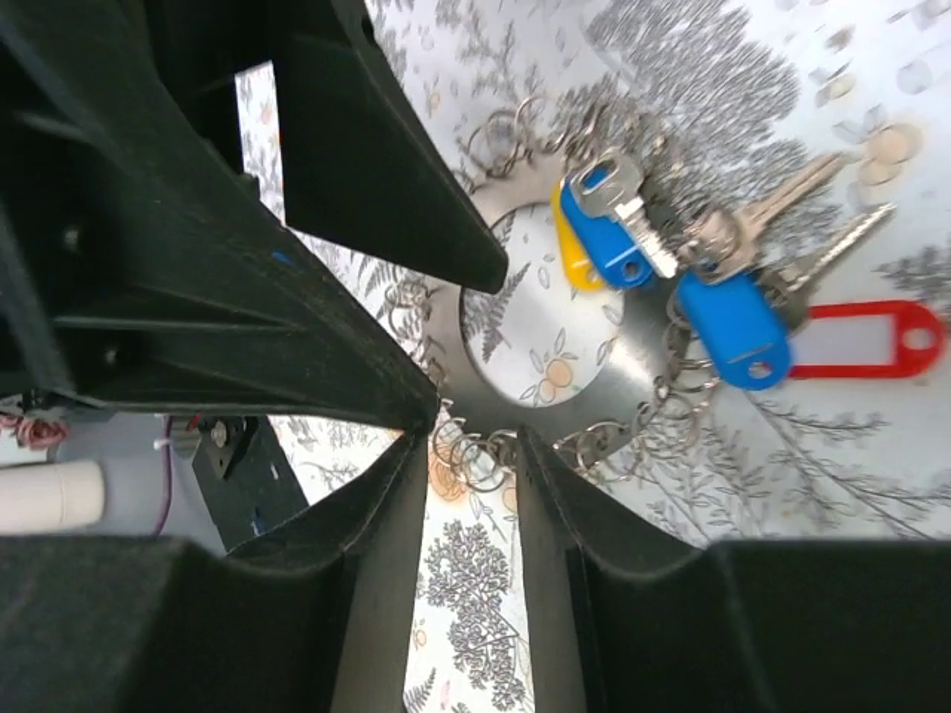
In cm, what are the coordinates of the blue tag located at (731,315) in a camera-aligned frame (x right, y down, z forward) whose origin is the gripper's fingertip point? [8.1, -3.4, 3.2]
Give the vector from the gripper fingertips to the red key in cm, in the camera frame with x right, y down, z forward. [12.3, -2.8, 1.0]
